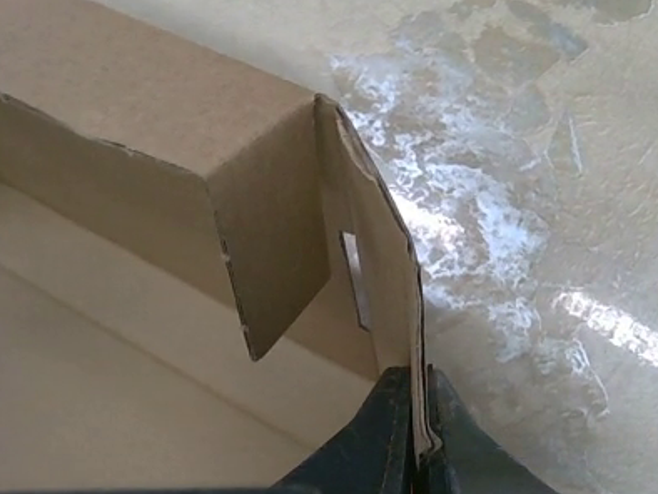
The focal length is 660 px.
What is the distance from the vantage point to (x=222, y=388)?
23.3cm

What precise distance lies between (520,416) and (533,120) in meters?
0.100

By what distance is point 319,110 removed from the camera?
0.131m

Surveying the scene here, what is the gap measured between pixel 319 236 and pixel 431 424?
0.066 meters

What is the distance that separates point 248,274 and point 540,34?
14.6 cm

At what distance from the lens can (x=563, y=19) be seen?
22.6 cm

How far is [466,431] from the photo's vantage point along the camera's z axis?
9.9cm

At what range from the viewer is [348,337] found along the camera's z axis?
0.213 metres

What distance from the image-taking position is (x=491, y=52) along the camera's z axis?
0.233 meters

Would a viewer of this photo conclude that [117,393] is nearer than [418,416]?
No

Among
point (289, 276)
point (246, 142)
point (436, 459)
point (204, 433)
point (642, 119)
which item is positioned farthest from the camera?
point (204, 433)

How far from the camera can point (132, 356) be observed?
0.247 meters

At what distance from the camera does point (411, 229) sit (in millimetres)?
229

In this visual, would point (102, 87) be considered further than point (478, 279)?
No

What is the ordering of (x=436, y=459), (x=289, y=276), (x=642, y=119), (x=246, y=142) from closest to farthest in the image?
(x=436, y=459)
(x=246, y=142)
(x=289, y=276)
(x=642, y=119)

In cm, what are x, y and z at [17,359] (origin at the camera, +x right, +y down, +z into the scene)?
(-11.6, 4.3, 26.1)

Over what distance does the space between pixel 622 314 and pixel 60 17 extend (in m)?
0.173

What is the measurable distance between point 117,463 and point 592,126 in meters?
0.202

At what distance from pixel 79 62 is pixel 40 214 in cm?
14.5

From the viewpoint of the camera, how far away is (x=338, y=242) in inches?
6.42

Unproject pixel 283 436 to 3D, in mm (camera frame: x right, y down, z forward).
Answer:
(-15, 64, 222)

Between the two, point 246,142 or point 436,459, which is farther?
point 246,142

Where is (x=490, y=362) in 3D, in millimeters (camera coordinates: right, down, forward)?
(53, 38, 210)
